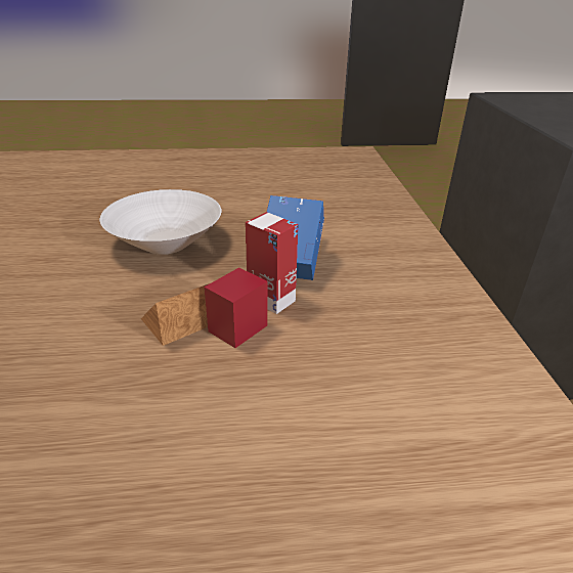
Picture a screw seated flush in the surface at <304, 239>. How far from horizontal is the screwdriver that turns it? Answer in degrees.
approx. 57°

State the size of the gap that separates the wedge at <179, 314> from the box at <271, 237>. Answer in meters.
approx. 0.05 m

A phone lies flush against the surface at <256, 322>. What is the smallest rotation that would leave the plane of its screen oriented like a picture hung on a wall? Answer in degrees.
approx. 0°

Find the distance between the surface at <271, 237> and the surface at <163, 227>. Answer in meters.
approx. 0.23 m

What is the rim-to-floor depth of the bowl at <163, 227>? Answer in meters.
approx. 0.04 m

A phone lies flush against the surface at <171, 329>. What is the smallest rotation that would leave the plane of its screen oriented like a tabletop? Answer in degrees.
approx. 90°

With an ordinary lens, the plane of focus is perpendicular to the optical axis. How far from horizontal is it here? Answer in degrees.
approx. 56°

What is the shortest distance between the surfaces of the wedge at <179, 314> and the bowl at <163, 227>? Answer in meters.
approx. 0.07 m

